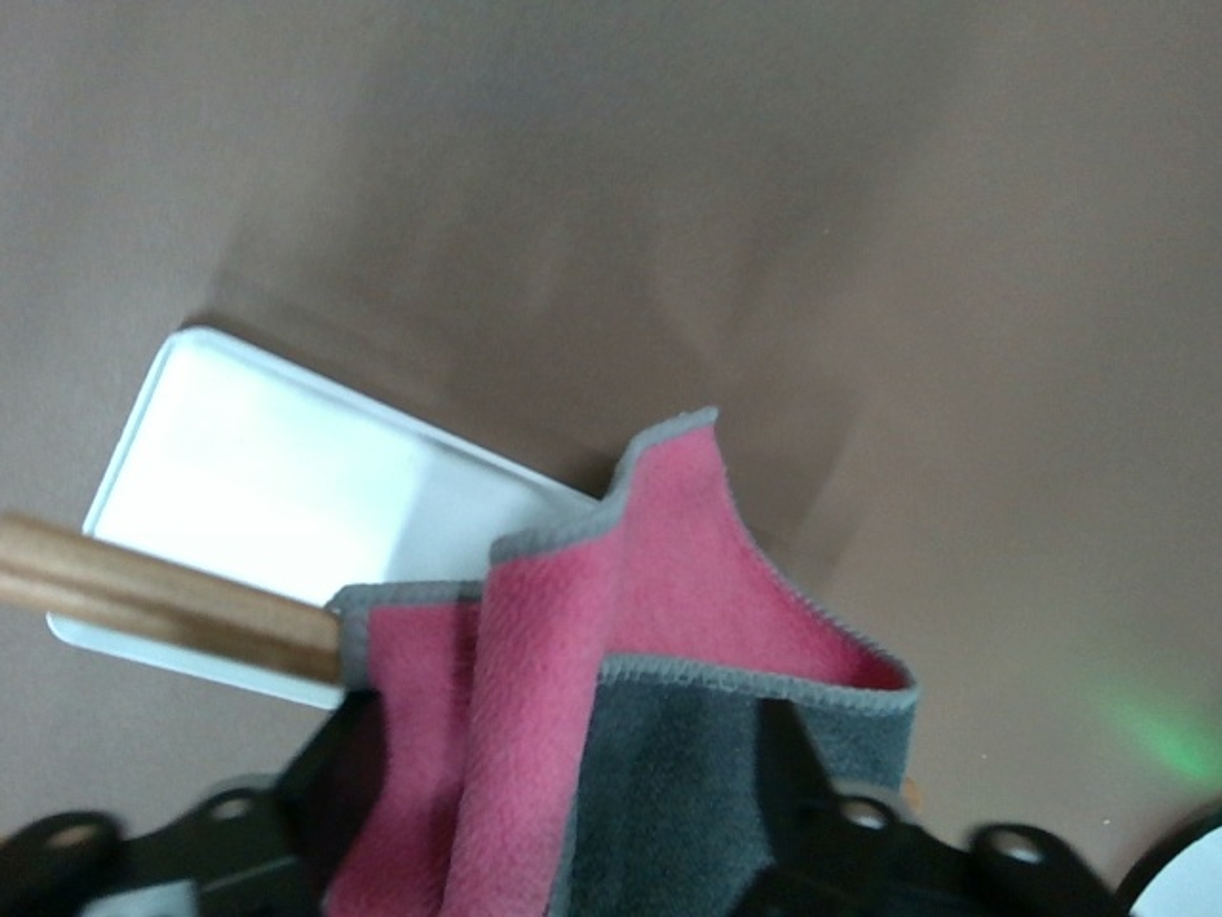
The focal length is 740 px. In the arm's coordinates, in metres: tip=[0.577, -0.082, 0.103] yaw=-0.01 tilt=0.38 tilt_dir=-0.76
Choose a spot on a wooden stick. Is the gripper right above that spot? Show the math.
Wooden stick: at (153, 595)
Where the gripper would land: (570, 746)
Error right in the picture ≈ -0.073 m
Error up in the picture ≈ 0.049 m
Picture right, in the arm's axes = (cos(yaw), sin(yaw)) = (cos(-0.01), sin(-0.01)) = (1.000, -0.010)
Picture up, in the arm's axes = (-sin(yaw), cos(yaw)) = (0.010, 1.000)
Move = error right * picture right + error up * picture up = -0.073 * (1.000, -0.010) + 0.049 * (0.010, 1.000) = (-0.073, 0.050) m
Target = tip + move = (0.577, -0.082) + (-0.073, 0.050) = (0.504, -0.032) m
Length of the move = sqrt((-0.073)^2 + 0.050^2) = 0.088 m
Lined up (within 0.02 m)? 0.088 >= 0.02, so no
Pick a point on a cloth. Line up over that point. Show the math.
Cloth: at (650, 631)
Where the gripper would land: (570, 746)
Error right in the picture ≈ 0.027 m
Error up in the picture ≈ 0.010 m
Picture right, in the arm's axes = (cos(yaw), sin(yaw)) = (cos(-0.01), sin(-0.01)) = (1.000, -0.010)
Picture up, in the arm's axes = (-sin(yaw), cos(yaw)) = (0.010, 1.000)
Move = error right * picture right + error up * picture up = 0.027 * (1.000, -0.010) + 0.010 * (0.010, 1.000) = (0.027, 0.010) m
Target = tip + move = (0.577, -0.082) + (0.027, 0.010) = (0.604, -0.072) m
Length of the move = sqrt(0.027^2 + 0.010^2) = 0.029 m
Lined up already (within 0.02 m)? 0.029 >= 0.02, so no
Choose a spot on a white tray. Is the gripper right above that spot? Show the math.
White tray: at (287, 459)
Where the gripper would land: (570, 746)
Error right in the picture ≈ -0.062 m
Error up in the picture ≈ 0.042 m
Picture right, in the arm's axes = (cos(yaw), sin(yaw)) = (cos(-0.01), sin(-0.01)) = (1.000, -0.010)
Picture up, in the arm's axes = (-sin(yaw), cos(yaw)) = (0.010, 1.000)
Move = error right * picture right + error up * picture up = -0.062 * (1.000, -0.010) + 0.042 * (0.010, 1.000) = (-0.062, 0.043) m
Target = tip + move = (0.577, -0.082) + (-0.062, 0.043) = (0.515, -0.039) m
Length of the move = sqrt((-0.062)^2 + 0.043^2) = 0.075 m
Lined up (within 0.02 m)? 0.075 >= 0.02, so no
